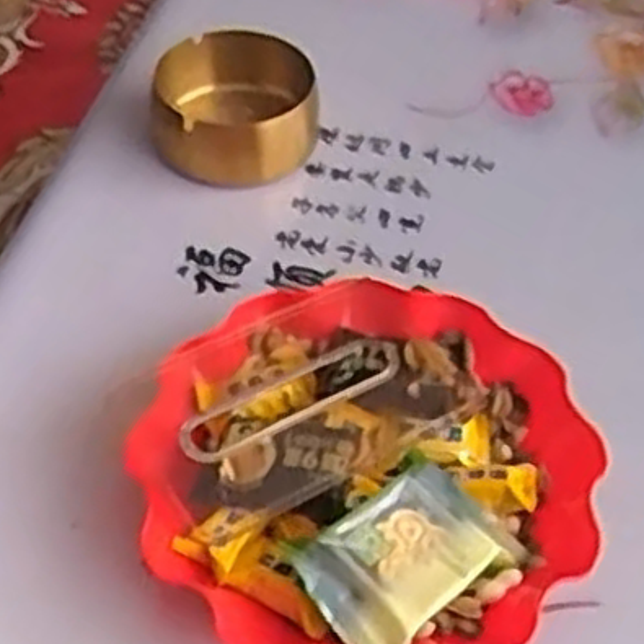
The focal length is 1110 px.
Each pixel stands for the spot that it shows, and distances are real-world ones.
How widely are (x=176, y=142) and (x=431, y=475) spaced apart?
31.5 cm

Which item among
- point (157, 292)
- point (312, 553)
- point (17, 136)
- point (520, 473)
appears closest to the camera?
point (312, 553)

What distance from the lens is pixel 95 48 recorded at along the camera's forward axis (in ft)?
5.092

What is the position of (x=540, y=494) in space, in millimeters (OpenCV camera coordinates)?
(114, 90, 580)

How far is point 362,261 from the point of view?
712 mm

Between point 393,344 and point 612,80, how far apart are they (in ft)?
1.220

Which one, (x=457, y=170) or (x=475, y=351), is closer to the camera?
(x=475, y=351)

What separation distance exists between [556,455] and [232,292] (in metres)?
0.229

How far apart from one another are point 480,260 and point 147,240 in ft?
0.760

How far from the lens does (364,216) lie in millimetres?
741

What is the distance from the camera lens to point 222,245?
0.716 m

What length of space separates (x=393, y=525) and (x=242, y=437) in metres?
0.089

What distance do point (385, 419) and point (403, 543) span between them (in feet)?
0.265

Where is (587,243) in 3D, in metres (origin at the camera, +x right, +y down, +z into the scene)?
(0.189, -0.056, 0.783)

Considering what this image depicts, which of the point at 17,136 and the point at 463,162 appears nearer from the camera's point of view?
the point at 463,162

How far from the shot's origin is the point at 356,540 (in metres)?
0.535

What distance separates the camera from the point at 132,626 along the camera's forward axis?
551 millimetres

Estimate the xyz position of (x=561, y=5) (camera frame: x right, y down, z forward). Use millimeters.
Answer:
(202, -267, 924)

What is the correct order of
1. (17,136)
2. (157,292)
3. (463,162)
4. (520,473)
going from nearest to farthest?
(520,473) < (157,292) < (463,162) < (17,136)

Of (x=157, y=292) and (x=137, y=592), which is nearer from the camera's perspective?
(x=137, y=592)

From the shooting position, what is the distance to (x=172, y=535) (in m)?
0.542

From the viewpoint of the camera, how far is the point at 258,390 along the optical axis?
0.599 metres

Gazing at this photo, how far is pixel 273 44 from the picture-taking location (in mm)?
786
